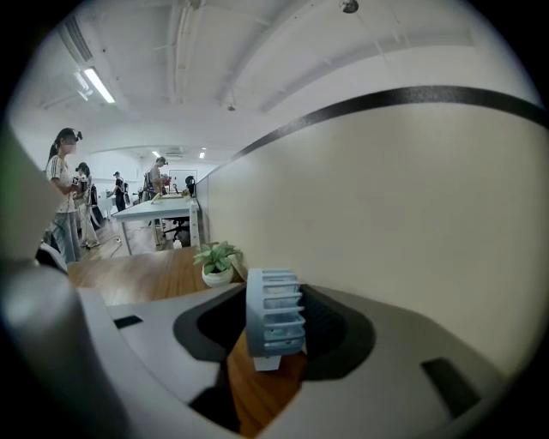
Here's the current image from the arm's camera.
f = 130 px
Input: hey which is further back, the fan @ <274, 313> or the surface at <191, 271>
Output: I think the surface at <191, 271>.
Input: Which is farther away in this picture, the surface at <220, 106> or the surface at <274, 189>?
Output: The surface at <220, 106> sits farther back.
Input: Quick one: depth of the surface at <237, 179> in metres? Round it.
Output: The surface at <237, 179> sits about 0.24 m away.
